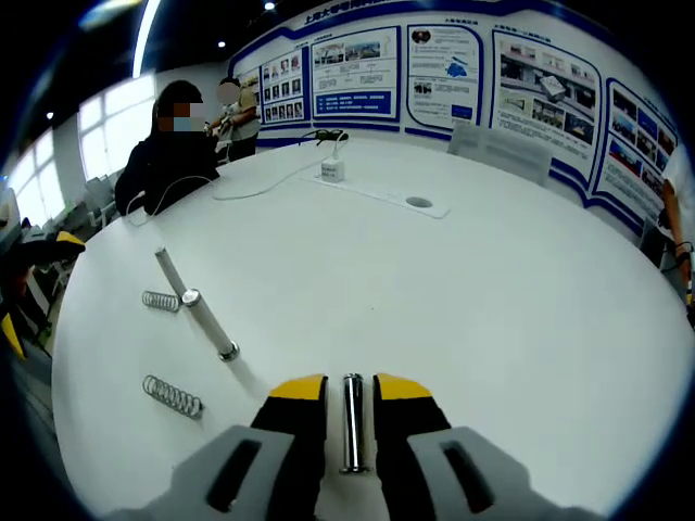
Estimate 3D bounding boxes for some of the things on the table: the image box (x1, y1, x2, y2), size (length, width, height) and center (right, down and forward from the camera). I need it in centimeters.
- silver metal rod: [181, 289, 240, 361]; [1.4, 1.0, 5.7]; [-8.3, 4.2, 11.8] cm

